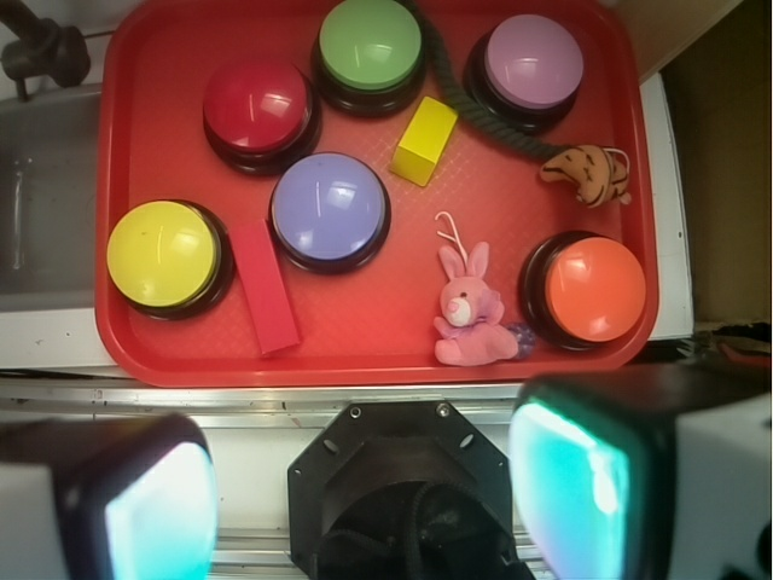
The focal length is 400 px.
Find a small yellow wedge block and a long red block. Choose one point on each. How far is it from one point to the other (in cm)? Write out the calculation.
Small yellow wedge block: at (424, 140), depth ≈ 27.7 cm
Long red block: at (266, 288), depth ≈ 27.9 cm
Difference in the image plane ≈ 15.1 cm
Depth difference = 27.9 - 27.7 = 0.2 cm
Total distance = √(difference in the image plane² + depth difference²) = √(15.1² + 0.2²) = 15.1 cm
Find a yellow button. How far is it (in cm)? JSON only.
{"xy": [161, 254], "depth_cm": 25.9}
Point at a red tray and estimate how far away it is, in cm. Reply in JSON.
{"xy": [364, 343], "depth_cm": 28.9}
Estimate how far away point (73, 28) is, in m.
0.28
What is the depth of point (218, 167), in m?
0.29
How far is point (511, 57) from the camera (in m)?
0.27
